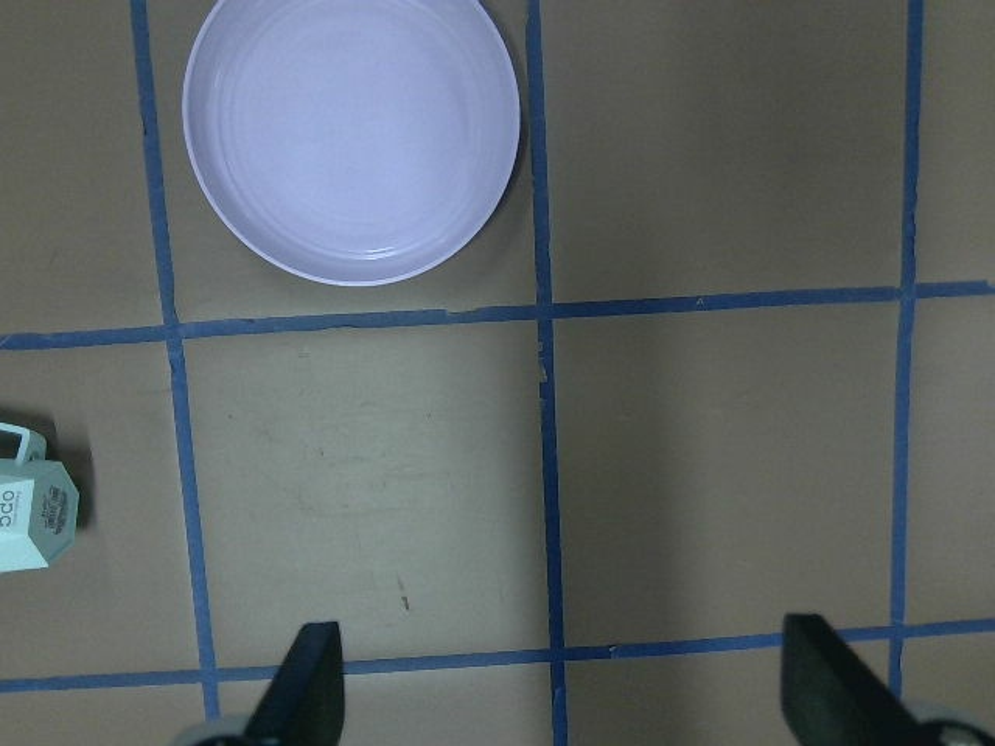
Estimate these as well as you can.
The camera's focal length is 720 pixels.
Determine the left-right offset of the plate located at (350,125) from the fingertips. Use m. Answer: Left by 0.109 meters.
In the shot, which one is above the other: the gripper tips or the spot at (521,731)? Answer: The gripper tips.
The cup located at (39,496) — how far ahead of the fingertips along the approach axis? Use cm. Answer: 26.5 centimeters.
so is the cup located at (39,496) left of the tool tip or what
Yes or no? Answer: Yes.
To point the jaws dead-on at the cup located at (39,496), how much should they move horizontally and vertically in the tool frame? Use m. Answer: Left by 0.292 meters / down by 0.045 meters.
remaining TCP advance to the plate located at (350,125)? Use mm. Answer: 309 millimeters.
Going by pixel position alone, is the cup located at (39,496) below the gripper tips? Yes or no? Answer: No.
